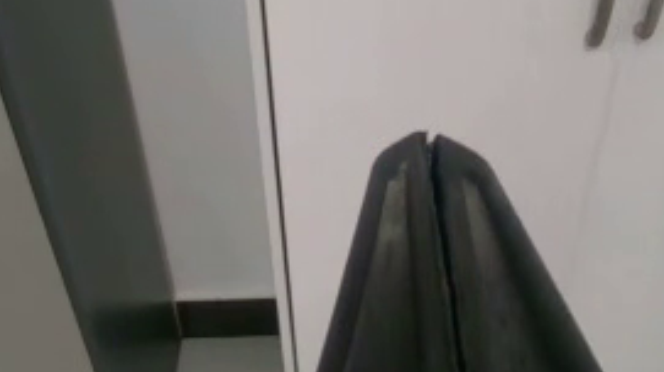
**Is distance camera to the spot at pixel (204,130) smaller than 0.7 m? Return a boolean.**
False

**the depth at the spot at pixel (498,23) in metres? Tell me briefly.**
0.557 m, roughly.

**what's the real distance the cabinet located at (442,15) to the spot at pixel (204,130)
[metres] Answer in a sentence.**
It's about 0.463 m.

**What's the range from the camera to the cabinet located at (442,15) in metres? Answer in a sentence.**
Its depth is about 0.552 m.

